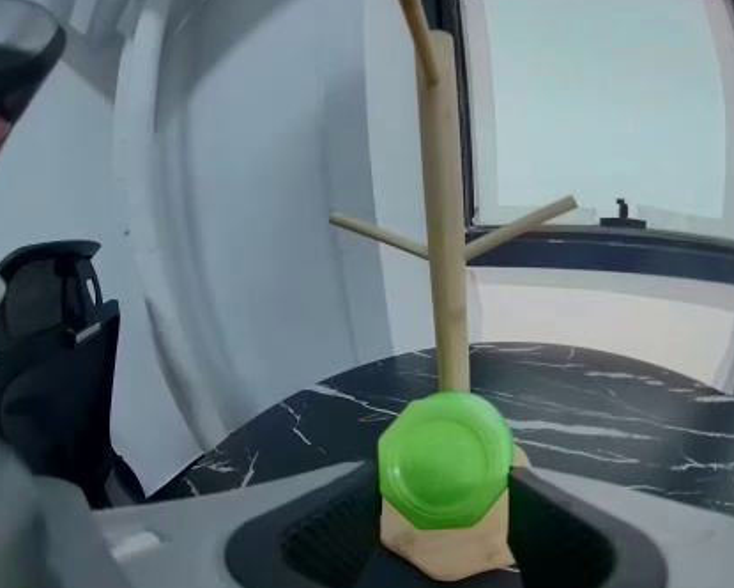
Between the green cup at pixel [444, 457] and the point at [575, 188], what's closest to the camera?
green cup at pixel [444, 457]
Of the two, the point at [335, 487] and the point at [504, 335], which is closest to the camera?
point at [335, 487]
Which is the far one, the point at [230, 319] or the point at [425, 103]?
point at [230, 319]
The point at [527, 418] is how far from the green cup at pixel [444, 457] (cm)? Digits only.
26.1
how far the point at [230, 319] from the point at [335, 487]
Measure in cm. Digits only.
95.9
For this image, is the camera closer to the point at [349, 339] or not, when compared with the point at [527, 418]? Answer yes or no.
No
